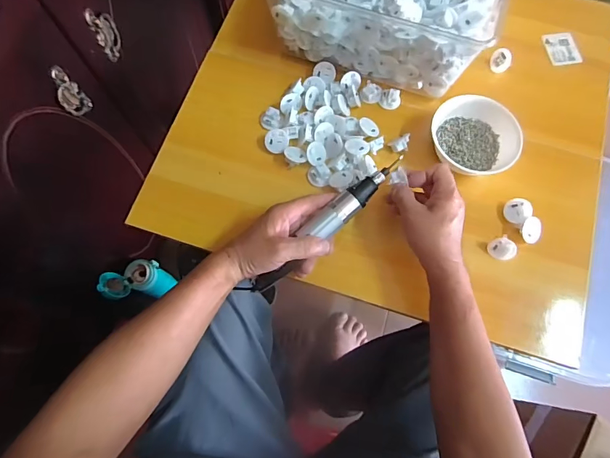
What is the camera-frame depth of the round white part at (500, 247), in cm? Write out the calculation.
Opposite edges: (486, 247), (517, 247)
Physical span parallel to the image plane ≈ 4.1 cm
Apparent span = 517 - 486 = 31 px
Focal length ≈ 400 px
Distance = focal length × physical span / apparent span = 400 × 4.1 / 31 = 52.9 cm
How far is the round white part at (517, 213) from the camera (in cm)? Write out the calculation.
Opposite edges: (502, 211), (533, 211)
Physical span parallel to the image plane ≈ 4.2 cm
Apparent span = 533 - 502 = 31 px
Distance = focal length × physical span / apparent span = 400 × 4.2 / 31 = 54.2 cm
